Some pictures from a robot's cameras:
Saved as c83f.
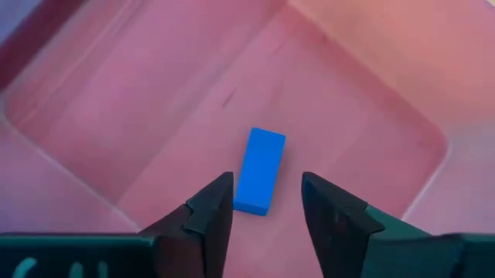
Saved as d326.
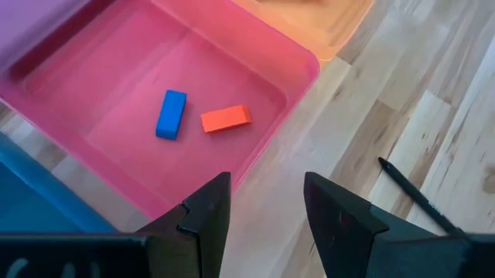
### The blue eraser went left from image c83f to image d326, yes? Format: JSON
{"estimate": "yes"}

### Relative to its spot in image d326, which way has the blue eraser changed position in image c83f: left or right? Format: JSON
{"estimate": "right"}

